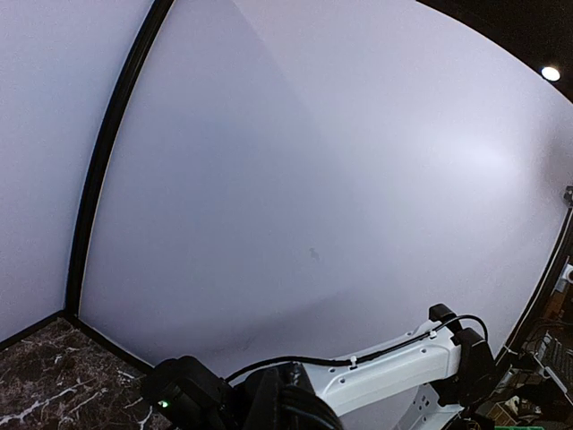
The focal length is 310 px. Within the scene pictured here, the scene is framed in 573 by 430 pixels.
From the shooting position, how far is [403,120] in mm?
509

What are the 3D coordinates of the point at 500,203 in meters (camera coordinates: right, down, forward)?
(0.439, -0.025, 0.498)

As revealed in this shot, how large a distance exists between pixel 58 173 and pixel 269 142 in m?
0.429

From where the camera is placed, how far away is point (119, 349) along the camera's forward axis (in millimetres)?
653

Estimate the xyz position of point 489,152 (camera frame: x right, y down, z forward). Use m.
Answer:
(0.406, -0.122, 0.489)

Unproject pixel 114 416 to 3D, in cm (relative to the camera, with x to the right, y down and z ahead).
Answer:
(-30.5, 37.0, 42.9)

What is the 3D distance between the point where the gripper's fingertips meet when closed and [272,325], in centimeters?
53.4

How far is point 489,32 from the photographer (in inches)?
67.22

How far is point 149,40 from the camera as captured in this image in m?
0.547

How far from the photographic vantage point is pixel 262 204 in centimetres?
56.9

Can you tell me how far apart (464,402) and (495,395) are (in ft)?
1.405

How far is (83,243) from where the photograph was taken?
63.0 centimetres

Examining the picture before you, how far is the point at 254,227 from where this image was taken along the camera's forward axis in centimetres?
57.7

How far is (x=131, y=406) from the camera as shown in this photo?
471mm

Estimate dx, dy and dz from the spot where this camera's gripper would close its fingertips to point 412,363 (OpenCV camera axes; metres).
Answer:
(0.136, 0.099, 0.182)

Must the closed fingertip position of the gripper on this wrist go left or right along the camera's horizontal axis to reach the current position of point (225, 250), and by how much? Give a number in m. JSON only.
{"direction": "left", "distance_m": 0.107}

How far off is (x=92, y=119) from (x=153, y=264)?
0.339 m

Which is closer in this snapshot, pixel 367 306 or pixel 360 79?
pixel 360 79

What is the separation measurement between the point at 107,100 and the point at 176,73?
6.50 inches

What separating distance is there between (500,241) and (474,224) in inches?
3.02

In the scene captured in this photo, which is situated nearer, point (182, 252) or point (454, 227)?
point (454, 227)

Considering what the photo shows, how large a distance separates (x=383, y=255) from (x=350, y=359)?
284 millimetres

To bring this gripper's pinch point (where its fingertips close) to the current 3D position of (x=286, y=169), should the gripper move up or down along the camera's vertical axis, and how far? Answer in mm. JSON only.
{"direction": "up", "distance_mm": 138}

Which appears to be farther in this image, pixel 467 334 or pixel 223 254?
pixel 223 254

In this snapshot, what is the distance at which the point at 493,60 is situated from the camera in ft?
1.499
